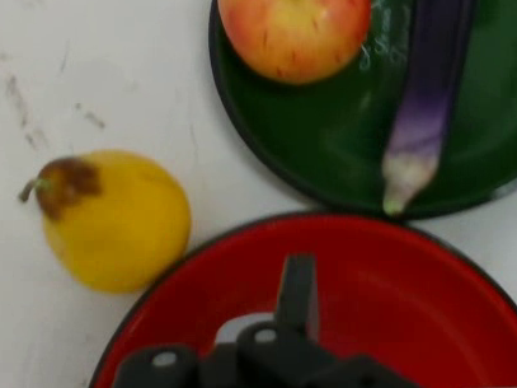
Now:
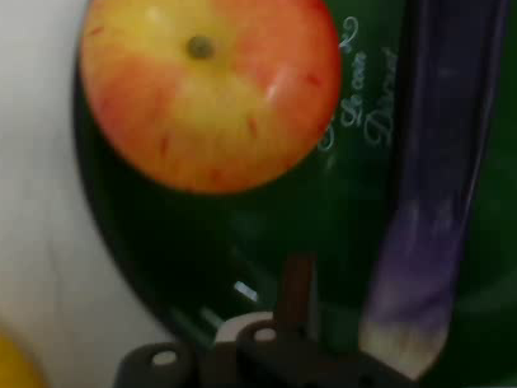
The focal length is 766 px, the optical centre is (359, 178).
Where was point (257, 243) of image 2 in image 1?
[318, 125]
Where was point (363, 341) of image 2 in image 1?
[382, 165]
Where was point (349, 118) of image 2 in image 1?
[380, 49]
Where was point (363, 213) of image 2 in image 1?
[388, 106]
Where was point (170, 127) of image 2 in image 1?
[268, 27]
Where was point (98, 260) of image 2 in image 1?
[216, 136]
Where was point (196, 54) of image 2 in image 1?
out of view
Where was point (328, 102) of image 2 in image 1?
[361, 18]
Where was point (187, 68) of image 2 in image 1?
out of view
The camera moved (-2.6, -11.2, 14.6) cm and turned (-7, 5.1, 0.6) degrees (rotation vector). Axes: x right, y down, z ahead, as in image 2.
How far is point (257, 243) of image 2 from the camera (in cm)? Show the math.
Match in image 1: (318, 125)
Lens distortion: small
Without the rotation = (318, 125) rotated by (7, -5.1, -0.6) degrees = (247, 30)
Parallax in y = 30 - 243 = -213 px
Pixels from centre = 30 - 178 = -148 px
Depth = (focal length * move down - pixels from centre * move ahead) / parallax = (766 * (-11.2) - (-148) * 14.6) / (-213) = (-8579.2 - (-2160.8)) / (-213) = -6418.4 / (-213) = 30.1 cm
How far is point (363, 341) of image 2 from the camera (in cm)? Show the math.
Match in image 1: (382, 165)
Lens distortion: small
Without the rotation = (382, 165) rotated by (7, -5.1, -0.6) degrees = (313, 71)
Parallax in y = 71 - 341 = -270 px
Pixels from centre = 71 - 178 = -107 px
Depth = (focal length * move down - pixels from centre * move ahead) / parallax = (766 * (-11.2) - (-107) * 14.6) / (-270) = (-8579.2 - (-1562.2)) / (-270) = -7017 / (-270) = 26.0 cm
